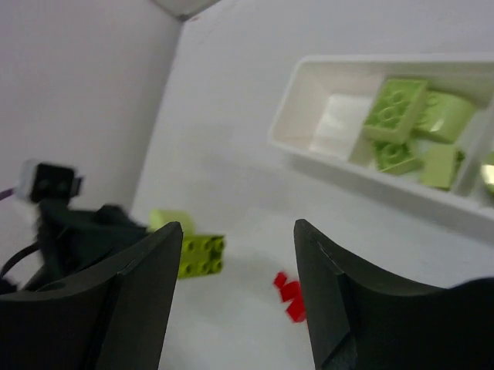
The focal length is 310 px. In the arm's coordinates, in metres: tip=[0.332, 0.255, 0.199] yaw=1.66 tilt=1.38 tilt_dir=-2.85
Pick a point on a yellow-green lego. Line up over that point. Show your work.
Yellow-green lego: at (398, 105)
Where the gripper would land: (391, 265)
Error right in the image ≈ 0.051 m
Error up in the image ≈ 0.112 m
Image right, in the arm's axes = (cos(yaw), sin(yaw)) = (cos(1.66), sin(1.66)) = (-0.089, 0.996)
Image up, in the arm's axes = (-sin(yaw), cos(yaw)) = (-0.996, -0.089)
Move = error right × image right + error up × image up = 0.051 × (-0.089, 0.996) + 0.112 × (-0.996, -0.089) = (-0.116, 0.041) m
New position = tip + move = (0.332, 0.255) + (-0.116, 0.041) = (0.216, 0.296) m
Distance to move = √((-0.116)² + 0.041²) = 0.123 m
Lined up before the move (within 0.02 m)? 0.123 ≥ 0.02, so no
